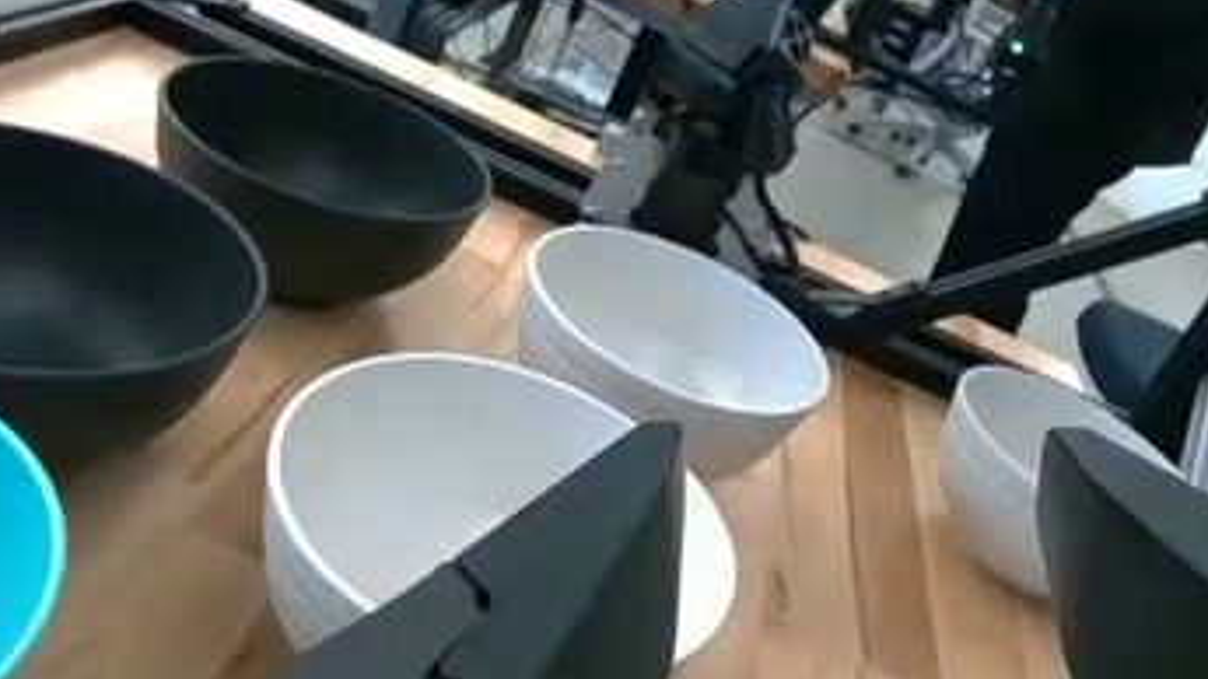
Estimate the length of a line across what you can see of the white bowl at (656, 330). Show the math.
Real size ≈ 14.8 cm
Edge pixels: (532, 257), (796, 422)
Size in the image = sqrt((796 - 532)^2 + (422 - 257)^2) = 311 px
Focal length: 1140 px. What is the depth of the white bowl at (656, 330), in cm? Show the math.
Depth = focal length * real size / size in the image = 1140 * 14.8 / 311 = 54.3 cm
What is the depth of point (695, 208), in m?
0.744
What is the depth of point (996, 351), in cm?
86.2
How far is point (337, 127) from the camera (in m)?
0.600
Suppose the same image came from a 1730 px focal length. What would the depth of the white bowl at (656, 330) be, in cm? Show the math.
Depth = focal length * real size / size in the image = 1730 * 14.8 / 311 = 82.3 cm
